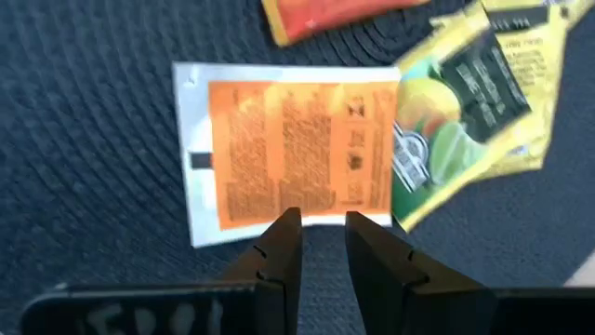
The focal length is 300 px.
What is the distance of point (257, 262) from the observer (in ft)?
0.218

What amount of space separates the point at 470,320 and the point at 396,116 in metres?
0.091

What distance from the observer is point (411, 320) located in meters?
0.059

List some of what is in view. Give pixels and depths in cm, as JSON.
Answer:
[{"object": "orange packet", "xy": [293, 154], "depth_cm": 11.4}, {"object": "yellow-green packet", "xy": [474, 102], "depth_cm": 12.6}]

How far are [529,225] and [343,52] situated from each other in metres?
0.143

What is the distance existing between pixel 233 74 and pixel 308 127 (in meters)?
0.032

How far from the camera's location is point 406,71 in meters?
0.119

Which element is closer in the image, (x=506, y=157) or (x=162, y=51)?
(x=162, y=51)

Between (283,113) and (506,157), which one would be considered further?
(506,157)

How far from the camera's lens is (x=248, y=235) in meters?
0.120

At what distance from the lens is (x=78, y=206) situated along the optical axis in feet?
0.340

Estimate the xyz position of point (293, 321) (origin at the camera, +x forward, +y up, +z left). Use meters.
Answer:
(0.075, -0.038, 0.002)

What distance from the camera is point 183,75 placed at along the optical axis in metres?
0.101

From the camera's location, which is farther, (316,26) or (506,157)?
(506,157)

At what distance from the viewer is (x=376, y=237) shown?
0.082 meters

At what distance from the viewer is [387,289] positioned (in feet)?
0.228

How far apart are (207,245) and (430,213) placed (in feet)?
0.337

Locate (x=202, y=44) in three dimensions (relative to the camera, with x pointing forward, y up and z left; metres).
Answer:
(0.102, 0.043, 0.033)
